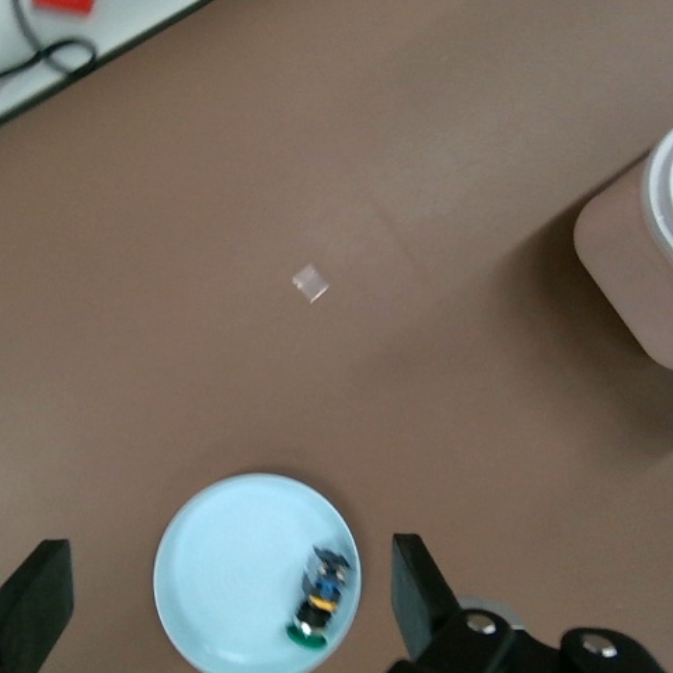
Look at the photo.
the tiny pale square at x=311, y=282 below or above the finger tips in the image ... above
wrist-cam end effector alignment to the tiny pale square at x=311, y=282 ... 5cm to the right, 9cm up
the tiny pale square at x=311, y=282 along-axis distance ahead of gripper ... 36cm
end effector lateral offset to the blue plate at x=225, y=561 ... 3cm to the left
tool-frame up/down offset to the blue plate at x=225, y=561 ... 17cm down
